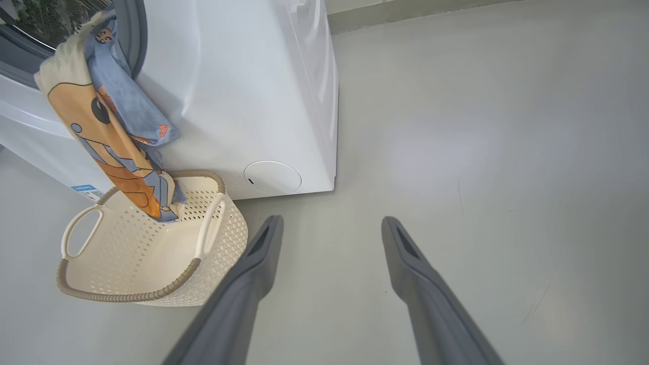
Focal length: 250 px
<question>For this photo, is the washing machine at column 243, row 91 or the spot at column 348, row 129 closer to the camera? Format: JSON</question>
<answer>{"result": "washing machine at column 243, row 91"}</answer>
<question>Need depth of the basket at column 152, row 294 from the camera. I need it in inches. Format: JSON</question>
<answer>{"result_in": 12.1}</answer>
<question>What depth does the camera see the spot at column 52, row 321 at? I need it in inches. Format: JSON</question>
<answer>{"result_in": 18.9}</answer>
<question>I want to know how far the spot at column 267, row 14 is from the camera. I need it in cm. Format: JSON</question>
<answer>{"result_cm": 23.4}</answer>
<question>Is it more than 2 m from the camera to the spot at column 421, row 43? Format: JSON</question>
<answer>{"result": false}</answer>
